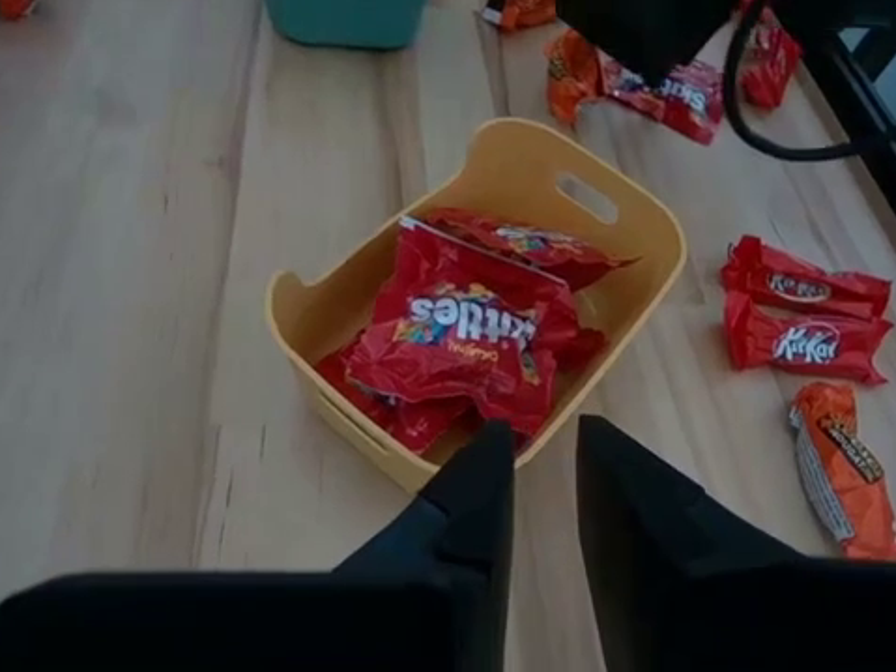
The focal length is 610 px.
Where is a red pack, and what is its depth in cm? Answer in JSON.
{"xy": [784, 281], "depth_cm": 31.2}
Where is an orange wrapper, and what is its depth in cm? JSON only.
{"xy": [842, 474], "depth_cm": 24.9}
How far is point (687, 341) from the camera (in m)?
0.294
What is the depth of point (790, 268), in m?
0.307
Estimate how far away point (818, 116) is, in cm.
41.9
